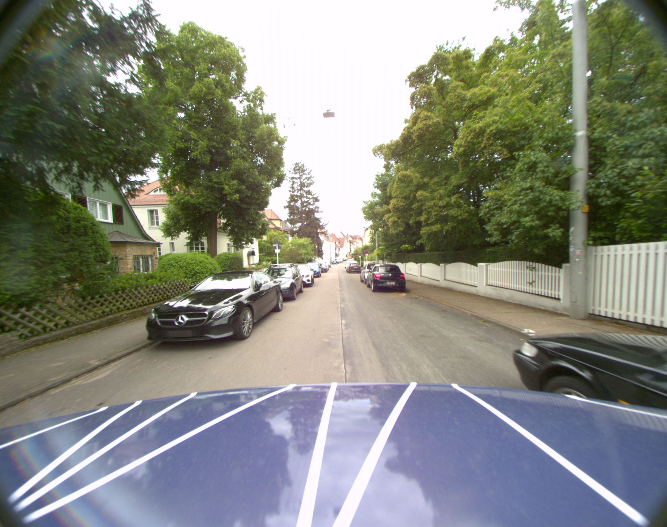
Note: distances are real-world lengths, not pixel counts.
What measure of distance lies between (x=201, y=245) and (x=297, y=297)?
17.5 metres

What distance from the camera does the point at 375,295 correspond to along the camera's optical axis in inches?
471

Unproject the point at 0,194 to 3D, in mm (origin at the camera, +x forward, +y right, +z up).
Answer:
(4449, -6341, 1353)

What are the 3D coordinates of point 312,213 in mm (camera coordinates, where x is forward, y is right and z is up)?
(53155, -5118, 11969)

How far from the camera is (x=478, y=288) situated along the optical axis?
959cm

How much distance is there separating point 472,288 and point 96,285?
42.3ft

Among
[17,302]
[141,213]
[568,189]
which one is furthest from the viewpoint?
[141,213]

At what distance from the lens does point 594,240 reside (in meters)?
5.08

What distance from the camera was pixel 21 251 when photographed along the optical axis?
443 centimetres

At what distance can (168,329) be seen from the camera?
4.19 meters

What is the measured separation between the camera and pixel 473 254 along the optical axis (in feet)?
34.8

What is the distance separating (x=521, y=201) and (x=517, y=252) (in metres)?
1.56

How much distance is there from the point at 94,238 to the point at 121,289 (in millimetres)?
2722

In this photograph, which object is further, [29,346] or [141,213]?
[141,213]

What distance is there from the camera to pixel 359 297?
36.5ft

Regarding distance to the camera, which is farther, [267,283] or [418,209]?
[418,209]

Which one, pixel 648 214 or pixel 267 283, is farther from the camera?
pixel 267 283

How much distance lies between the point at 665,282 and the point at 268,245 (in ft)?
124

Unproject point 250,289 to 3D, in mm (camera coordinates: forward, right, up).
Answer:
(6915, -2479, -696)

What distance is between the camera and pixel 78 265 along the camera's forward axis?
5514mm

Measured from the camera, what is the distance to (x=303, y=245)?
3799cm

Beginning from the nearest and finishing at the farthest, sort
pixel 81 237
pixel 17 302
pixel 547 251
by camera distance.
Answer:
1. pixel 17 302
2. pixel 547 251
3. pixel 81 237

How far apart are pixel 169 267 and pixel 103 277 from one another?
443 cm
